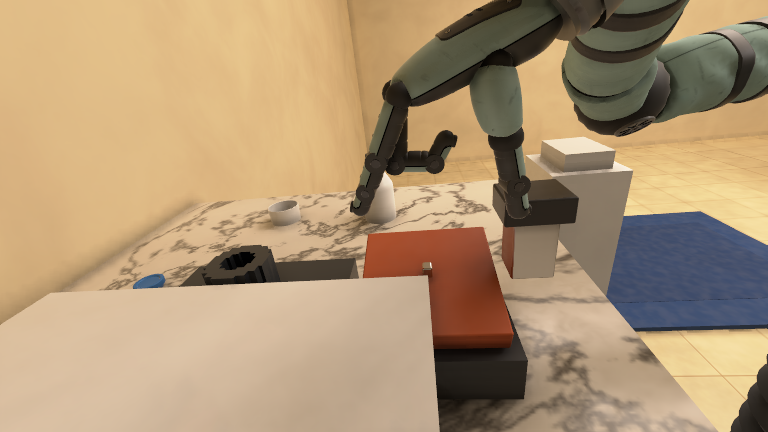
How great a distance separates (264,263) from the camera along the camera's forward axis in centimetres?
37.1

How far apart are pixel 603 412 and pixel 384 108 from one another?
0.315 metres

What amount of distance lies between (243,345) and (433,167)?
20.8 centimetres

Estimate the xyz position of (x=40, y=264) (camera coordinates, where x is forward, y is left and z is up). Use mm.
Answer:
(541, 575, -81)

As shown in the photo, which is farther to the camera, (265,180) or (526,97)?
(526,97)

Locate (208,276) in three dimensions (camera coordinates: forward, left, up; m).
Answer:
(0.355, 0.193, -0.066)

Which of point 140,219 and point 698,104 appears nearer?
point 698,104

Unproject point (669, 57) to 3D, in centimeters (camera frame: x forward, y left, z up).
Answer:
(35.6, -31.5, 17.5)

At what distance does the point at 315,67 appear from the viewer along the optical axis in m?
2.155

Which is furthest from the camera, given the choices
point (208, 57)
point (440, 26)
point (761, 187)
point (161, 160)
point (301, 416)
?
point (440, 26)

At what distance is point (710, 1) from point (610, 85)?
4.646 metres

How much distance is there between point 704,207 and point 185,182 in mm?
3204

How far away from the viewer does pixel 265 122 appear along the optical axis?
138.5 centimetres

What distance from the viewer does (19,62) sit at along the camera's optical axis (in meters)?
0.531

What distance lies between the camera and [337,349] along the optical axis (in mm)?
247

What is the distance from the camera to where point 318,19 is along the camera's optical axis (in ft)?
7.565

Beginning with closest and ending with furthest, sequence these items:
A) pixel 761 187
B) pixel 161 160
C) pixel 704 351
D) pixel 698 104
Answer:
pixel 698 104
pixel 161 160
pixel 704 351
pixel 761 187

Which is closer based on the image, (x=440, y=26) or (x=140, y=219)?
(x=140, y=219)

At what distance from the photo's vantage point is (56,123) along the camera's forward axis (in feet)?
1.902

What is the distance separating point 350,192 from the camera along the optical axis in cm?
86.1

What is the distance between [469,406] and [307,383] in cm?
16.3

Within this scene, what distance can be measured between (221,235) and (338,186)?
186.2 centimetres

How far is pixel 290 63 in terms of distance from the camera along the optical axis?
1716mm
